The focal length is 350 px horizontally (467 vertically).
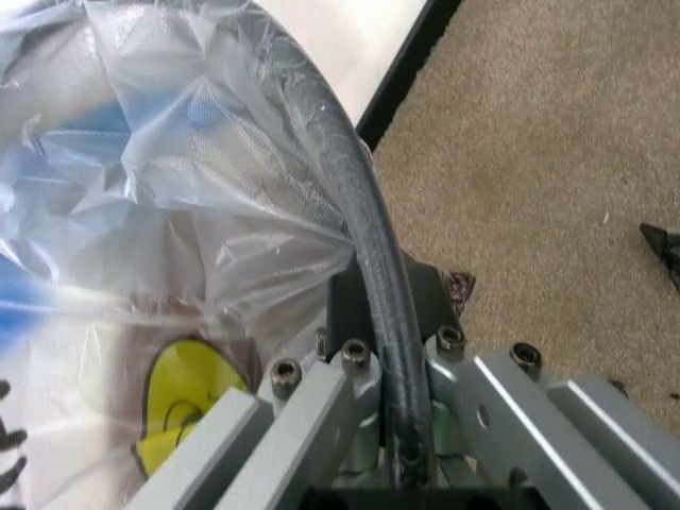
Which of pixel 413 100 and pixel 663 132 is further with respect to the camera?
pixel 413 100

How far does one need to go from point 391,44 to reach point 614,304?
35.5 cm

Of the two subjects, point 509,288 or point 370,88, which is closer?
point 509,288

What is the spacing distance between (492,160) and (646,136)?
14.5 centimetres

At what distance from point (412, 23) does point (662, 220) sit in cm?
33.9

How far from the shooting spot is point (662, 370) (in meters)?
0.295

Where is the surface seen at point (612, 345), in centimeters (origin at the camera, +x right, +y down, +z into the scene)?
(25.7, 6.1, 32.0)

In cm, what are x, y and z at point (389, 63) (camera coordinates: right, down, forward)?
(7.4, -21.1, 49.4)

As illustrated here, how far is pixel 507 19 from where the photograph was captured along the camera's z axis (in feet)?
1.477

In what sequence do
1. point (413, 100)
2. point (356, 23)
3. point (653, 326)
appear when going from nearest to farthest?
point (653, 326), point (356, 23), point (413, 100)

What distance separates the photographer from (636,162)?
33.5cm

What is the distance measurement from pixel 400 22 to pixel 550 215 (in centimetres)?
27.3

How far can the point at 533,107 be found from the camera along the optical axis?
409 mm

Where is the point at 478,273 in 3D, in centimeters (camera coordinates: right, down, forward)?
(17.1, 1.3, 41.7)

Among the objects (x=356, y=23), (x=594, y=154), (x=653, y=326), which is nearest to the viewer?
(x=653, y=326)

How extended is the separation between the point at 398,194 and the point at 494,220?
5.63 inches

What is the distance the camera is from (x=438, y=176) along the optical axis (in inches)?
18.72

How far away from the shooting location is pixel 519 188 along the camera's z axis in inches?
15.90

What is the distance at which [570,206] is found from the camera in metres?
0.366

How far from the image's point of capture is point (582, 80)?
0.380 m

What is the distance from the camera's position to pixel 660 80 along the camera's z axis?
33.5 cm

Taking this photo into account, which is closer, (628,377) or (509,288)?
(628,377)

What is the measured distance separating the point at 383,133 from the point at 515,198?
216mm
